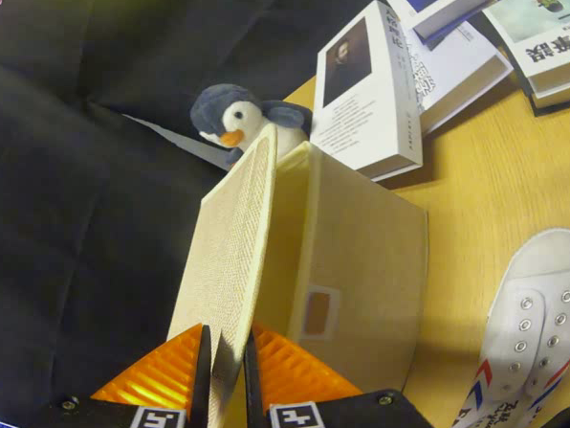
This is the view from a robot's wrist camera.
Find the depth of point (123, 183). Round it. 94 cm
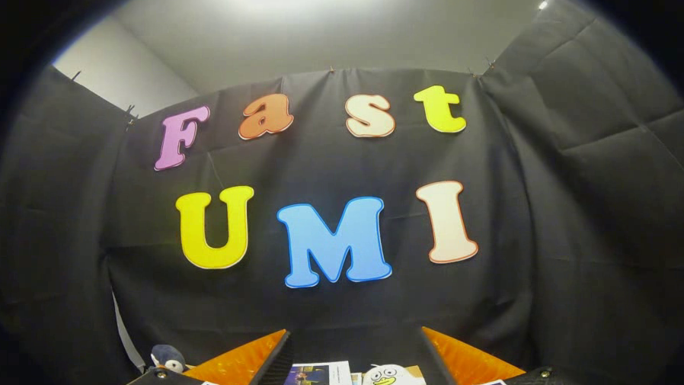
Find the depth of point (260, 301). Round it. 78 cm
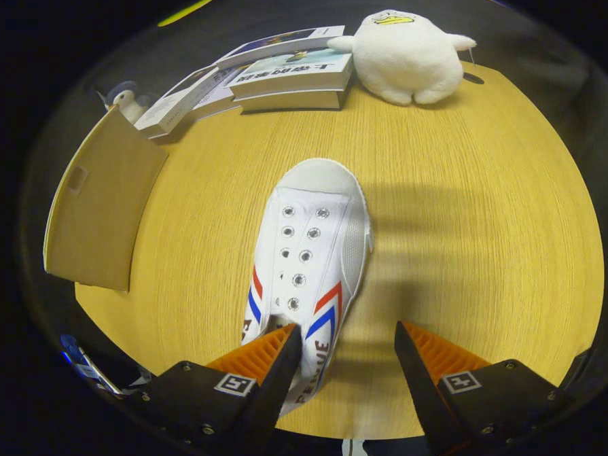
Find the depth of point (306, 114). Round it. 28 cm
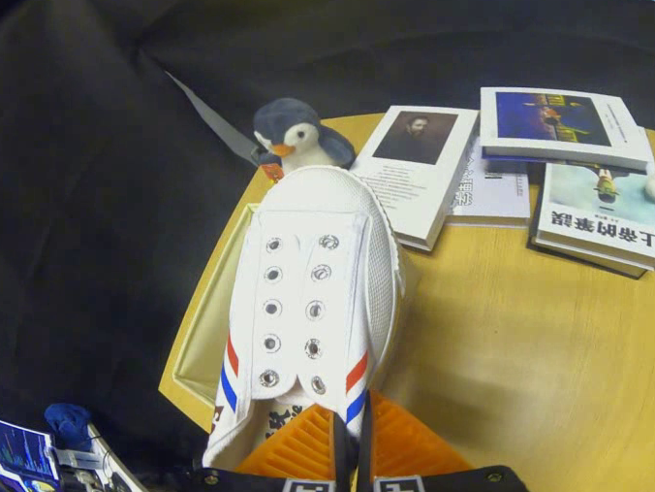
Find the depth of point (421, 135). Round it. 48 cm
